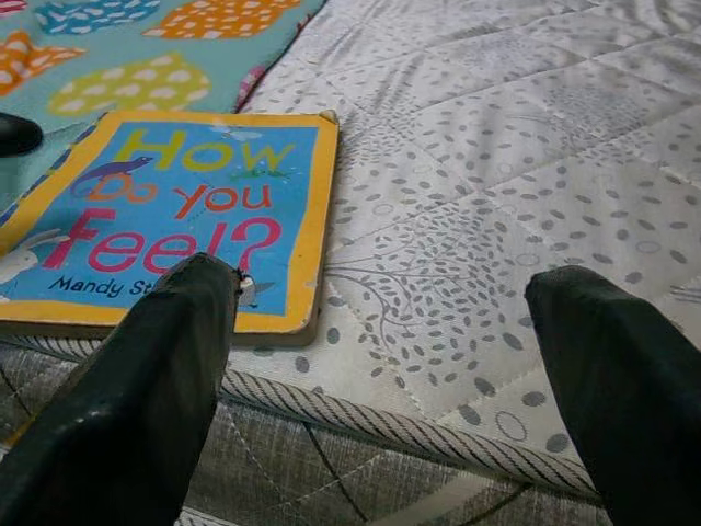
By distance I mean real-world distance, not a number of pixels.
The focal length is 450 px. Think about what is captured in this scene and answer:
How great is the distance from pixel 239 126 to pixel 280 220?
10.7 centimetres

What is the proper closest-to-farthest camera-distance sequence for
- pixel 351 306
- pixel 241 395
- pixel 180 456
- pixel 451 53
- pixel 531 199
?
1. pixel 180 456
2. pixel 241 395
3. pixel 351 306
4. pixel 531 199
5. pixel 451 53

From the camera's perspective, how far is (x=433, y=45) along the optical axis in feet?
1.330

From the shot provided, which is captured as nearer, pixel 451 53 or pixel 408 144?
pixel 408 144

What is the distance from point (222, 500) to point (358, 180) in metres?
0.175

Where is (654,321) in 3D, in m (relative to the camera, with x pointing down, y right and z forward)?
(0.009, 0.046, 0.068)

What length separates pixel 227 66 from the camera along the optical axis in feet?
1.254

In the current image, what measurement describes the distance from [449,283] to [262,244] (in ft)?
0.295

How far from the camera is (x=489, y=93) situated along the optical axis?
1.091 ft

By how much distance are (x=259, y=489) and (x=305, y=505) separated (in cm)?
1.9

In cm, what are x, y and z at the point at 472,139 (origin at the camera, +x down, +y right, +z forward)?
(-7.8, 7.9, 28.6)

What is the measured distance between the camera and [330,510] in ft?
0.525

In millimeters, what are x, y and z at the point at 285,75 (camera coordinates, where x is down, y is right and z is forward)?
(-155, -53, 373)

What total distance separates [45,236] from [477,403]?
0.697ft

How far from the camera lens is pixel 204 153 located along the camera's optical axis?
0.276 m

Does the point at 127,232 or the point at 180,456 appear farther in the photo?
the point at 127,232

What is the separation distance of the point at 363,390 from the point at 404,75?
28.3 centimetres

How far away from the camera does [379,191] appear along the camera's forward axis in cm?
25.4

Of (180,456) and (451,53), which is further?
(451,53)

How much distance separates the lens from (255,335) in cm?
17.9

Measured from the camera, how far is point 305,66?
384 millimetres

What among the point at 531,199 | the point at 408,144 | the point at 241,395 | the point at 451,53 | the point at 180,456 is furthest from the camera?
the point at 451,53

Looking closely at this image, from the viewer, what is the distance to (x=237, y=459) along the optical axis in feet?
0.546
